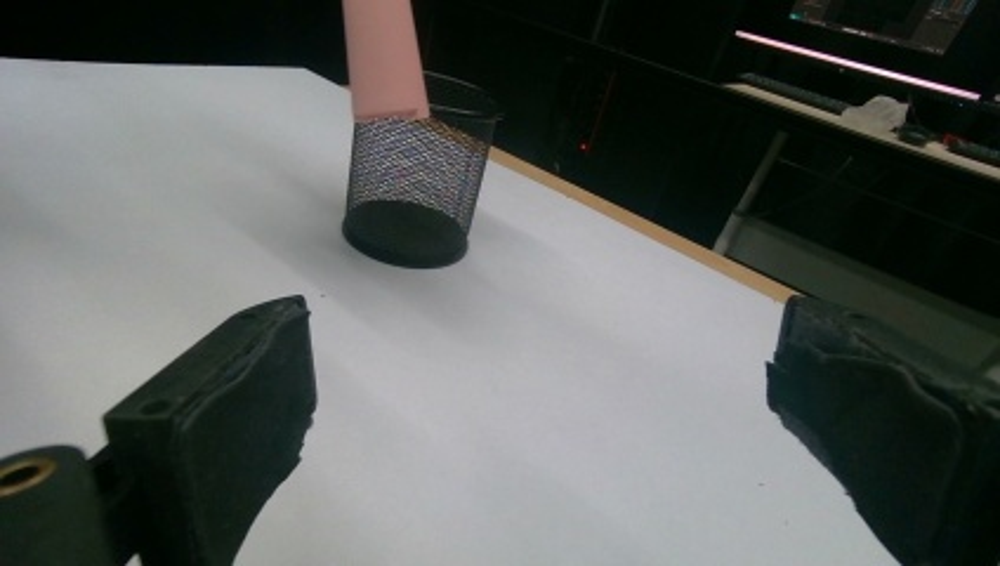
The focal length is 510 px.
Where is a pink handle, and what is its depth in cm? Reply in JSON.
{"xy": [380, 29], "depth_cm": 18.2}
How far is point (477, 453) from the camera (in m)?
0.21
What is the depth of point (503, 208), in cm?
42.9
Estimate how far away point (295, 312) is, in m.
0.08
